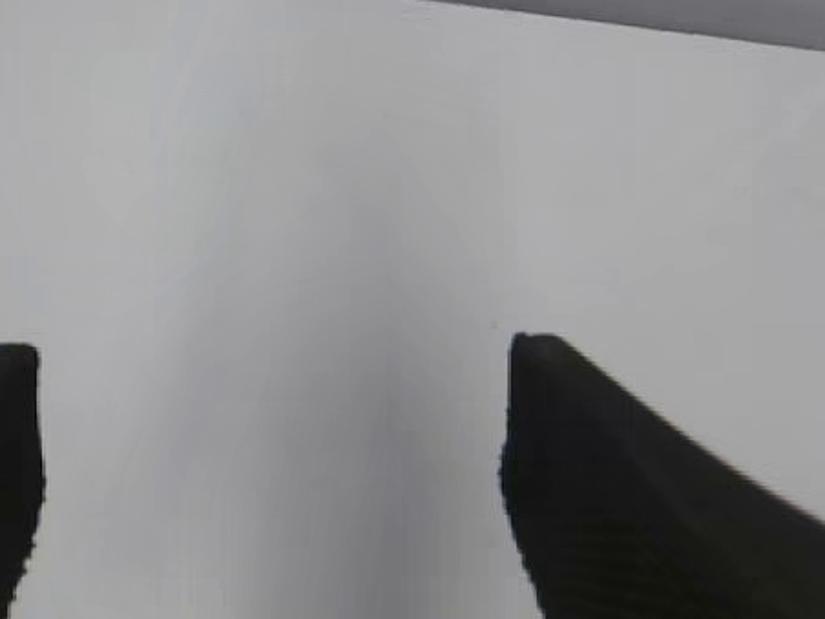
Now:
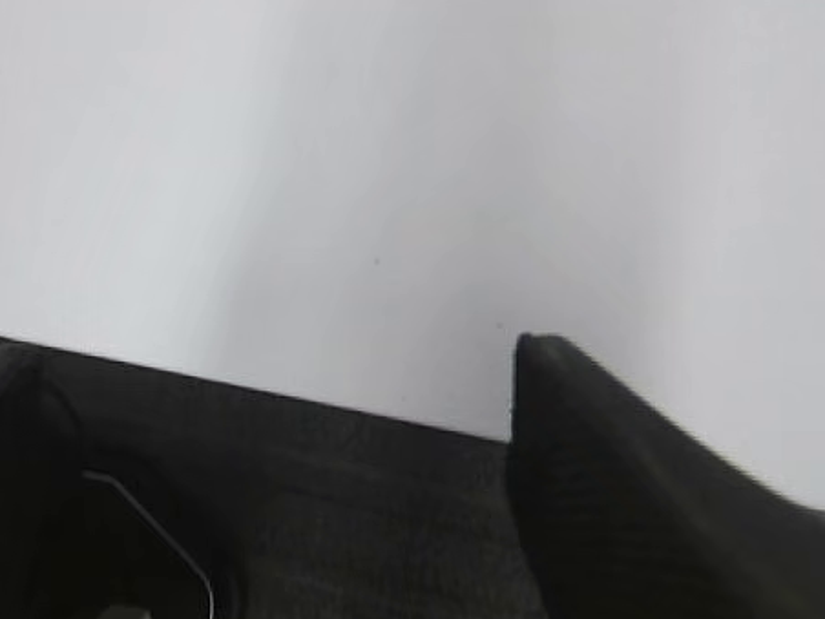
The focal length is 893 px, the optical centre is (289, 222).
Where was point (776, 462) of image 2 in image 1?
out of view
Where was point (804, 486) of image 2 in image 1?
out of view
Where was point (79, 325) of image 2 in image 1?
out of view
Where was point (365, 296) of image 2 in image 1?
out of view
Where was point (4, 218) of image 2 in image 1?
out of view
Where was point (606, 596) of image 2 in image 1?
on the gripper
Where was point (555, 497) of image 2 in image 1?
on the gripper
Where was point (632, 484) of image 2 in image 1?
on the gripper
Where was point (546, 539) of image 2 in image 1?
on the gripper
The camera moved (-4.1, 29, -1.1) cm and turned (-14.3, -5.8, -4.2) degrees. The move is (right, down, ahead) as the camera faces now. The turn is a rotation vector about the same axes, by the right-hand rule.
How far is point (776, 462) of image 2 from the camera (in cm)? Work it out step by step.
Match in image 1: out of view, so can't triangulate
Depth by eye ~ 26.9 cm
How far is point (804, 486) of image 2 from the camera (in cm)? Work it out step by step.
Match in image 1: out of view, so can't triangulate
Depth by eye ~ 26.7 cm
